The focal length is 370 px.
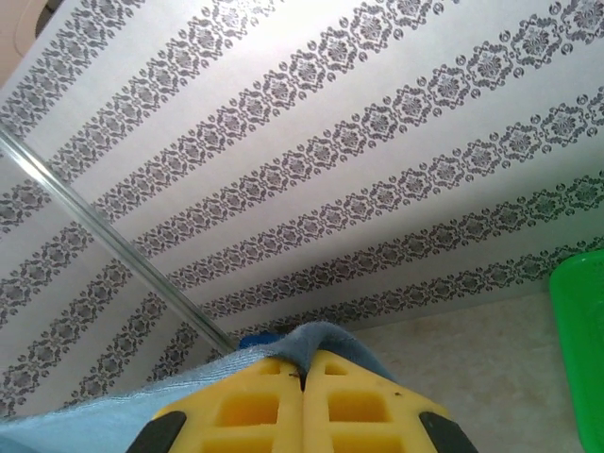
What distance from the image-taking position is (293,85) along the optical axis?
2.046ft

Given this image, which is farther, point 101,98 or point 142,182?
point 142,182

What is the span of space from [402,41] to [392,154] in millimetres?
182

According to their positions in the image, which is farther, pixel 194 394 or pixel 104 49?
pixel 104 49

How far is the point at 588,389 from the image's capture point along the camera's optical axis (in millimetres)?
501

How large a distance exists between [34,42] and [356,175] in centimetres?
68.1

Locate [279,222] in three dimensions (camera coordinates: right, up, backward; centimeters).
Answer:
(-4.9, 1.8, -82.1)

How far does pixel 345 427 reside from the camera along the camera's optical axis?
6.0cm

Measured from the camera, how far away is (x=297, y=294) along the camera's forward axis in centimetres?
95.7

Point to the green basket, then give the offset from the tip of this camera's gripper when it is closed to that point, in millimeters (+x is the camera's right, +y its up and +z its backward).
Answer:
(580,350), offset (414, -143, -452)

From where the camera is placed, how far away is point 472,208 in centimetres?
67.7

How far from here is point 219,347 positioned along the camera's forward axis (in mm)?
1154

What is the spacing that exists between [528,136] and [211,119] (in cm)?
54.6

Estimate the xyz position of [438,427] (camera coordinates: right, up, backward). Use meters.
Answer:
(0.022, -0.031, -0.058)

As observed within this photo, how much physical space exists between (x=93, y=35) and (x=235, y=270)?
581 millimetres

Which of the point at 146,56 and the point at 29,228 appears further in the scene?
the point at 29,228

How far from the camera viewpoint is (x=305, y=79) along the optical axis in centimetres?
61.3

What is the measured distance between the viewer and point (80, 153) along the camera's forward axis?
84.2 cm
